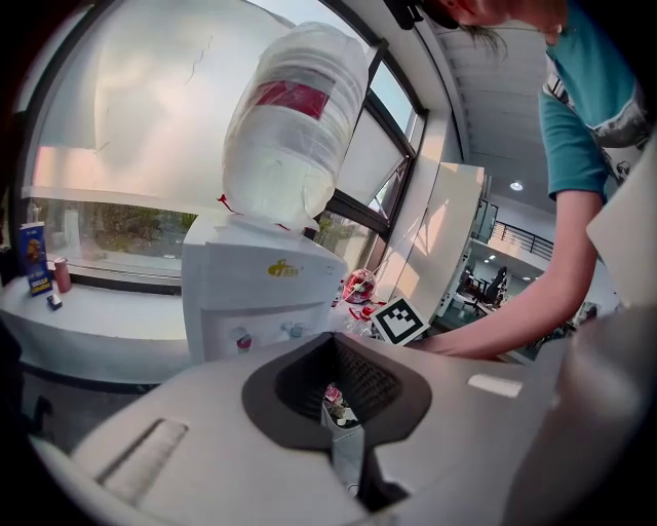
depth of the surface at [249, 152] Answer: It's about 199 millimeters away.
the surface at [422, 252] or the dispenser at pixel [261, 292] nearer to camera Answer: It looks like the dispenser at pixel [261, 292] is nearer.
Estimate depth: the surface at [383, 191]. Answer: Approximately 1464 millimeters.
